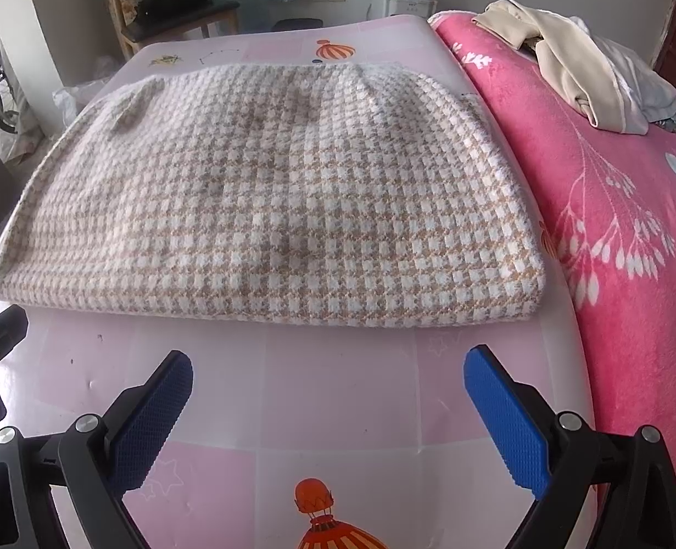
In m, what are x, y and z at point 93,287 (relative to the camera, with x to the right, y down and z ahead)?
(-0.175, 0.011, 0.198)

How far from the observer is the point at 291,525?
157mm

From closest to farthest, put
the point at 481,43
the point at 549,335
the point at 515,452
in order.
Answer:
1. the point at 515,452
2. the point at 549,335
3. the point at 481,43

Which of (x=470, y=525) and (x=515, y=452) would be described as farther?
(x=470, y=525)

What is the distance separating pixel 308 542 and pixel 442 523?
0.080 metres

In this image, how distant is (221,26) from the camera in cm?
117.7

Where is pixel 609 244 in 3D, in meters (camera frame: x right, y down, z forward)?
(0.238, -0.023, 0.225)

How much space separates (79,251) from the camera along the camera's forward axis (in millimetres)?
217

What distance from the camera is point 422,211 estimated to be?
8.94 inches

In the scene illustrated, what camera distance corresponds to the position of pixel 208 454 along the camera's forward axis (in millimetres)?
176

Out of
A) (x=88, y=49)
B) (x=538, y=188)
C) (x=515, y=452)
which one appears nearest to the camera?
(x=515, y=452)

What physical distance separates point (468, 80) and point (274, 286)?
1.234ft

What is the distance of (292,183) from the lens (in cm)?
22.8

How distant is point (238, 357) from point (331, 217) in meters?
0.110

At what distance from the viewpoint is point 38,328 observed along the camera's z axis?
0.669ft

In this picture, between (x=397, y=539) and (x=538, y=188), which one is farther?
(x=538, y=188)

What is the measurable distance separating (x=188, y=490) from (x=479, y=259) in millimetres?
240

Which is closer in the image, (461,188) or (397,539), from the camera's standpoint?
(397,539)

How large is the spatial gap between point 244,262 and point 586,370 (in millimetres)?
255

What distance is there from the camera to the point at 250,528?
15.4 centimetres

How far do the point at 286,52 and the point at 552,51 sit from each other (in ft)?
1.397

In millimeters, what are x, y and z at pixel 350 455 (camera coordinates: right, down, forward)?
(8, 108, 182)

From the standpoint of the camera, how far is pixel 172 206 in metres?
0.210
